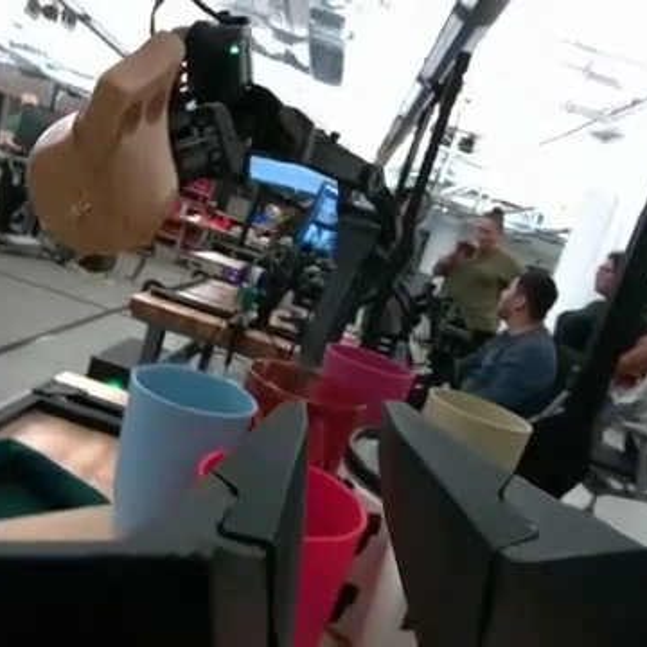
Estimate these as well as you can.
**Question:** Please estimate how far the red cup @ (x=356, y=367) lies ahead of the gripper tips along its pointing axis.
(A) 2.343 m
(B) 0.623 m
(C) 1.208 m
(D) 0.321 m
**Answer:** (D) 0.321 m

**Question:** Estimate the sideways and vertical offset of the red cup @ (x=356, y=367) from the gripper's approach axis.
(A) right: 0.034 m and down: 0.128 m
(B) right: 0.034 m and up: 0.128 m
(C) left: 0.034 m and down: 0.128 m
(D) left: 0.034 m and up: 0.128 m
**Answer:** (A) right: 0.034 m and down: 0.128 m

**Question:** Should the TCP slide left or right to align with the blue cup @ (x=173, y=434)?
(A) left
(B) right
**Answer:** (A) left

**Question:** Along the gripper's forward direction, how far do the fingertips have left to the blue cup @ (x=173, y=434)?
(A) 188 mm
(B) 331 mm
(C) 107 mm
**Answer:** (A) 188 mm

